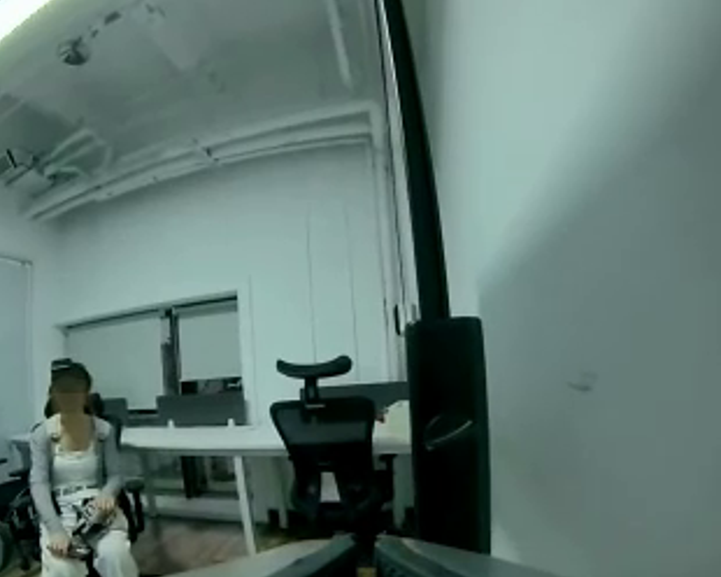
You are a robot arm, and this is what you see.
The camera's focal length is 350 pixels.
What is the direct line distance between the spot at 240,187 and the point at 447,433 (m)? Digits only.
3.04
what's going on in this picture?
it's an office-like room with a person sitting on the left, a white desk, a black chair with a headrest, and exposed pipes up near the ceiling.
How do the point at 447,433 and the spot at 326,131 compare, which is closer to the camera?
point at 447,433
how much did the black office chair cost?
i can't tell its price from a photo.
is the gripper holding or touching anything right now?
no, nothing that i can see
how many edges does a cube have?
twelve edges
